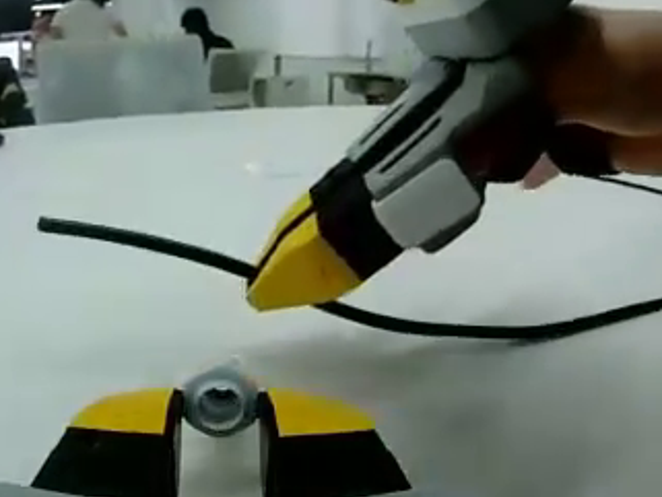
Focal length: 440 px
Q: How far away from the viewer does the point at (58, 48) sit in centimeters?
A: 87.5
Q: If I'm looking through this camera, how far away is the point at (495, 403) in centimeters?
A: 17.5
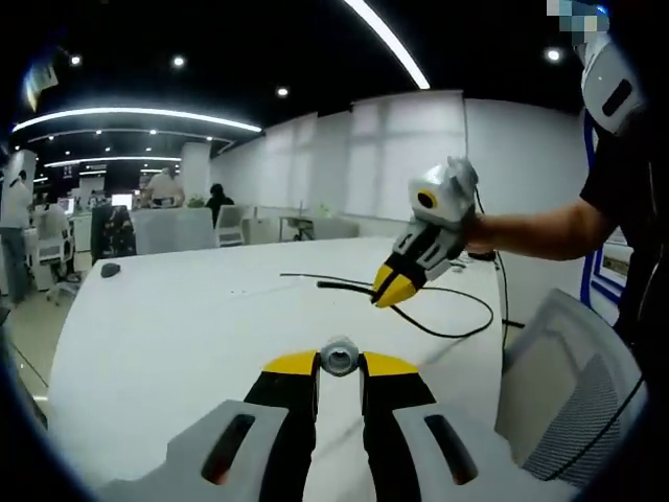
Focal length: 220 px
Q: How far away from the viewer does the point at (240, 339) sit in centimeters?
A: 35.2
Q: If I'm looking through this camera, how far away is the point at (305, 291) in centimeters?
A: 62.9
